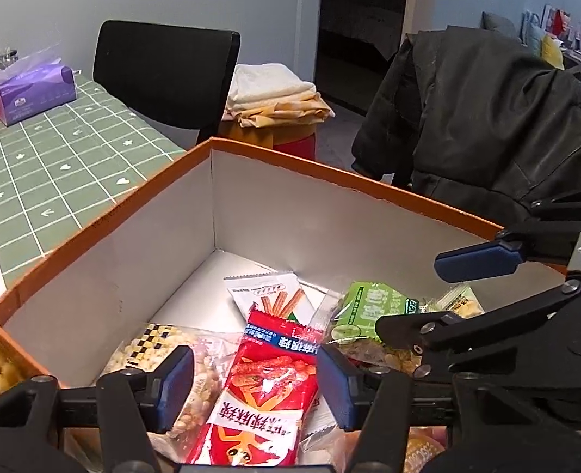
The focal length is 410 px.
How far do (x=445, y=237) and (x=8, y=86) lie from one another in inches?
28.59

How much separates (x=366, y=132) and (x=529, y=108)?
0.383m

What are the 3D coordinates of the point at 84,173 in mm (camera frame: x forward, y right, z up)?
(468, -260, 84)

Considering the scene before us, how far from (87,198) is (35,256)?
104mm

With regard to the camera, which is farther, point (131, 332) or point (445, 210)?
point (131, 332)

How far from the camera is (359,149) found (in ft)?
2.868

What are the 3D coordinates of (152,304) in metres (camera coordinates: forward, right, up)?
(0.294, -0.105, -0.051)

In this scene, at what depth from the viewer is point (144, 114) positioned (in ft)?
2.543

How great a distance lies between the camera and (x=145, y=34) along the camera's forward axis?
693mm

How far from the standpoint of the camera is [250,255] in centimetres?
35.9

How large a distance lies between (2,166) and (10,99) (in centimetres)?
18.0

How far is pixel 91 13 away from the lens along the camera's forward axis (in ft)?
2.709

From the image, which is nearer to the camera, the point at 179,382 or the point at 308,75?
the point at 179,382

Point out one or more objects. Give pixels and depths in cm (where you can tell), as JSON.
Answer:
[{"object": "white stick-snack pack", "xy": [264, 290], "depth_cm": 31.8}, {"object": "puffed-grain pack", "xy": [155, 357]}, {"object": "green pack", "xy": [361, 313], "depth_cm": 24.3}]

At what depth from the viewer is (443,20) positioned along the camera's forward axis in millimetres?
1976

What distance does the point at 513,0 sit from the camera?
7.763 feet

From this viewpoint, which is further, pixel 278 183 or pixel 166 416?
pixel 278 183

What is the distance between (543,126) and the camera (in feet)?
1.715
